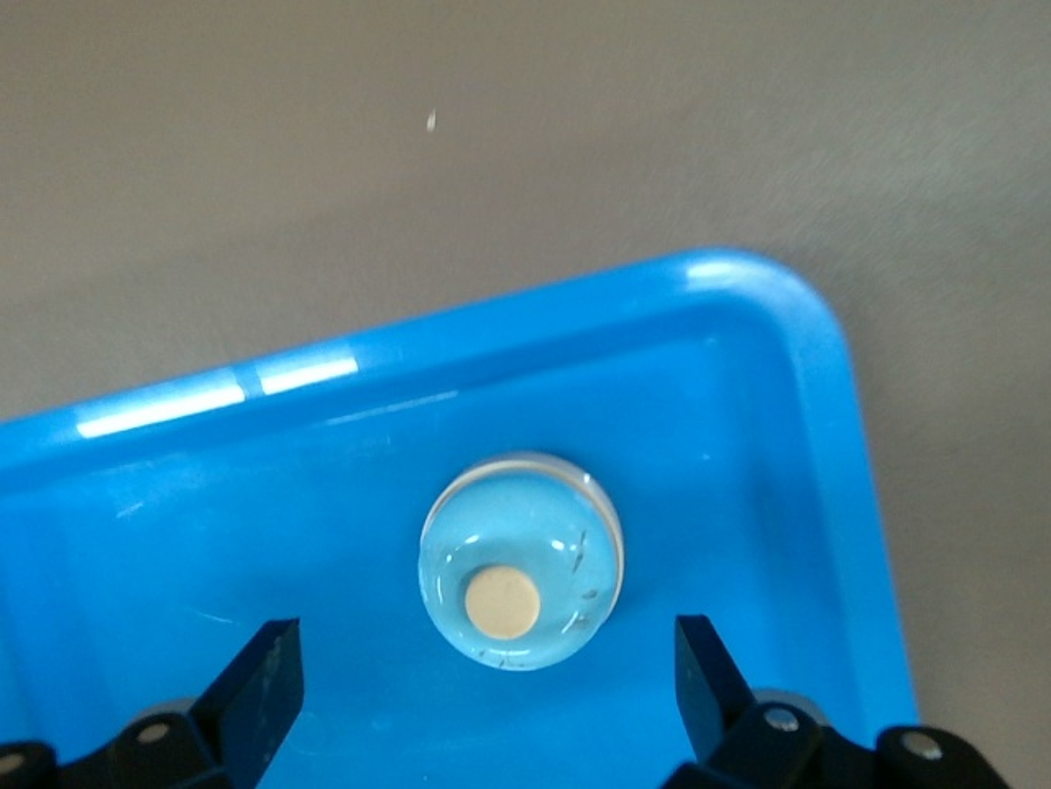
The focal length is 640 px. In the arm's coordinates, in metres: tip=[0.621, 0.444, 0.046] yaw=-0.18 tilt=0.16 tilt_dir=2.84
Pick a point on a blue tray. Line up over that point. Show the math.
Blue tray: pixel (188, 510)
Spot straight below the gripper: (490, 621)
Gap right in the picture ≈ -0.119 m
Gap up in the picture ≈ 0.015 m
Picture right, in the arm's axes = (cos(yaw), sin(yaw)) = (cos(-0.18), sin(-0.18)) = (0.984, -0.179)
Picture up, in the arm's axes = (-sin(yaw), cos(yaw)) = (0.179, 0.984)
Move = gap right × picture right + gap up × picture up = -0.119 × (0.984, -0.179) + 0.015 × (0.179, 0.984) = (-0.114, 0.036) m
New position = tip + move = (0.621, 0.444) + (-0.114, 0.036) = (0.507, 0.480) m
Distance to move = √((-0.114)² + 0.036²) = 0.120 m
Lined up before the move (within 0.02 m)? 0.120 ≥ 0.02, so no
